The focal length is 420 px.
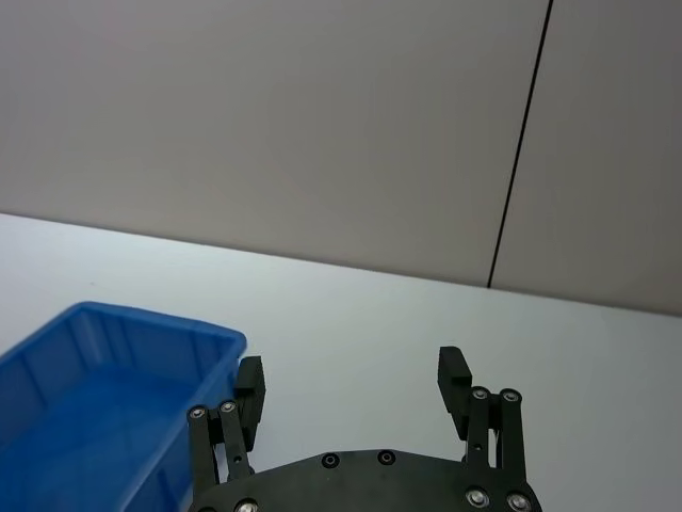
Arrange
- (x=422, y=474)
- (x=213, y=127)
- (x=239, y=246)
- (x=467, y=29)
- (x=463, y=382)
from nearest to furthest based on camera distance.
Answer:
1. (x=422, y=474)
2. (x=463, y=382)
3. (x=467, y=29)
4. (x=213, y=127)
5. (x=239, y=246)

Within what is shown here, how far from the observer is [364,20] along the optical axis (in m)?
0.443

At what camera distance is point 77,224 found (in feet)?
2.243

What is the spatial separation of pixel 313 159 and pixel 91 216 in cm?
39.7

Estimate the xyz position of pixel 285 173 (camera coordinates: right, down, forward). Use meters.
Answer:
(-0.071, -0.109, 0.553)

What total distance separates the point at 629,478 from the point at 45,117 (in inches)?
31.54

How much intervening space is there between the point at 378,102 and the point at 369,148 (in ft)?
0.180

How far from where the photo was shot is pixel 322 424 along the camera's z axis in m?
0.372

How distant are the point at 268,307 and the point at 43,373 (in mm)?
232

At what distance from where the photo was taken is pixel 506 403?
0.455ft

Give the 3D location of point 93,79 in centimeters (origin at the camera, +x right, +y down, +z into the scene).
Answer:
(-32.7, -23.5, 55.2)

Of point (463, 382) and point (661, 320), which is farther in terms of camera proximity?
point (661, 320)

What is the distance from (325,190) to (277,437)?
1.019ft

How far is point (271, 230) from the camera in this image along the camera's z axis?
0.603 m

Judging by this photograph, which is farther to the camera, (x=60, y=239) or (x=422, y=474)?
(x=60, y=239)

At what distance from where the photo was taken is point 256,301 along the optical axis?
20.56 inches

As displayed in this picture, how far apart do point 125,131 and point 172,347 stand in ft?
1.172

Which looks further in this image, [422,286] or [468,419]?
[422,286]

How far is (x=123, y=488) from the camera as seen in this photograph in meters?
0.314

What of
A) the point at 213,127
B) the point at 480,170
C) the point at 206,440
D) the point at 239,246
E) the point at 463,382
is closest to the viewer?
the point at 206,440

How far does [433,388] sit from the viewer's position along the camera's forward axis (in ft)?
1.343

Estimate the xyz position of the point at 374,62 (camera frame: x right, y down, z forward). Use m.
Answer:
(0.039, -0.214, 0.461)

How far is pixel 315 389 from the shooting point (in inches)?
15.97
